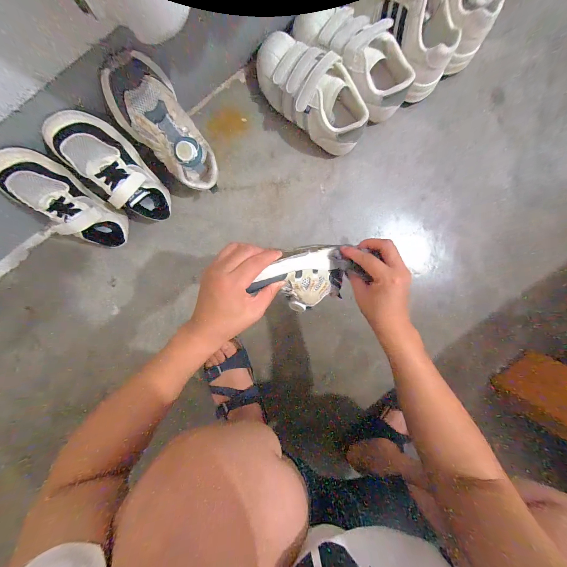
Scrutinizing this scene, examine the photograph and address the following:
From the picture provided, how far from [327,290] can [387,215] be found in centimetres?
29.7

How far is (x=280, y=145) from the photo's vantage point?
19.28 inches

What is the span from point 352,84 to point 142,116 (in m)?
0.336

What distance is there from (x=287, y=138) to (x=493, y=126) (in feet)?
1.447

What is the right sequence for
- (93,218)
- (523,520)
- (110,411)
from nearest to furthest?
(523,520)
(93,218)
(110,411)

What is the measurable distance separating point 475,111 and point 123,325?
88.9 cm

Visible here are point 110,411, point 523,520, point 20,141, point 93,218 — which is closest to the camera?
point 523,520

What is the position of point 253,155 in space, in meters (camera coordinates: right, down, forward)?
(-0.061, -0.262, 0.491)

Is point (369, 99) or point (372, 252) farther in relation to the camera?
point (369, 99)

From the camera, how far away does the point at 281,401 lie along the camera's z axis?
503 millimetres

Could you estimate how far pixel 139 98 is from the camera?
1.077ft

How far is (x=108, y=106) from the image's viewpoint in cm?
34.0

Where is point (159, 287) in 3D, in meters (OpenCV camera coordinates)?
(-0.273, 0.009, 0.526)

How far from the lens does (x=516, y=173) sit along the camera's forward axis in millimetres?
524

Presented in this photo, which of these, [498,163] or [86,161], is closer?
[86,161]

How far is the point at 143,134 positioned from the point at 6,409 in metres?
0.474

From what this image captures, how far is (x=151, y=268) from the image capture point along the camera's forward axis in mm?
512

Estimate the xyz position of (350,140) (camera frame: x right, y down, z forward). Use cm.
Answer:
(12.5, -26.7, 44.6)

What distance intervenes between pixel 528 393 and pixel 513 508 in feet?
1.245

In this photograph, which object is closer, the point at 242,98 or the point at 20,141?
the point at 20,141

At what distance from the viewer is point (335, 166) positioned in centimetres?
50.1

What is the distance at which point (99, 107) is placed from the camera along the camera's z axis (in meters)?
0.335

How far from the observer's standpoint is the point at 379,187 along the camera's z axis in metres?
0.525
